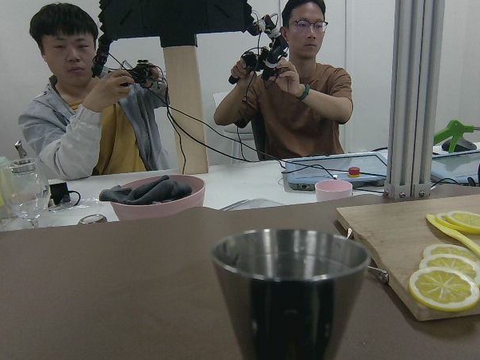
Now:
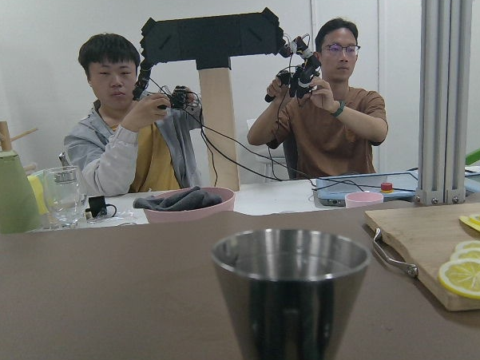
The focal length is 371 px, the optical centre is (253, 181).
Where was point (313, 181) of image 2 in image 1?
[282, 163]
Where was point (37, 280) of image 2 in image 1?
[1, 293]
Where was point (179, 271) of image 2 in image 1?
[152, 280]
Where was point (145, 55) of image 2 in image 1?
[105, 30]
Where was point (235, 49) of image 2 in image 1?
[201, 26]
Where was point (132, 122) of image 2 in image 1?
[95, 102]
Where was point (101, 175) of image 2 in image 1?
[61, 157]
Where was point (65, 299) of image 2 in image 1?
[34, 317]
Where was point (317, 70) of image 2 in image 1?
[285, 51]
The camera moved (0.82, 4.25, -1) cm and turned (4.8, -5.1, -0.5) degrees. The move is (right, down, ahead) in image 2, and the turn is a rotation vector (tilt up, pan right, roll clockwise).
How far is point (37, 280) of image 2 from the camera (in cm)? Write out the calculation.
Same point in image 1: (1, 293)
Lens distortion: small
With the camera's turn undone = (1, 293) rotated by (-4.8, 5.1, 0.5) degrees = (39, 319)
Parallax in y = 319 - 280 = 39 px
Pixels from centre = 319 - 181 = 138 px
Depth = (focal length * move down - pixels from centre * move ahead) / parallax = (371 * 4.25 - 138 * (-1)) / 39 = (1576.75 - (-138)) / 39 = 1714.75 / 39 = 44.0 cm
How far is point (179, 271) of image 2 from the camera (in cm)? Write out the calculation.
Same point in image 1: (152, 280)
Lens distortion: small
With the camera's turn undone = (152, 280) rotated by (-4.8, 5.1, 0.5) degrees = (184, 311)
Parallax in y = 311 - 271 = 40 px
Pixels from centre = 311 - 181 = 130 px
Depth = (focal length * move down - pixels from centre * move ahead) / parallax = (371 * 4.25 - 130 * (-1)) / 40 = (1576.75 - (-130)) / 40 = 1706.75 / 40 = 42.7 cm
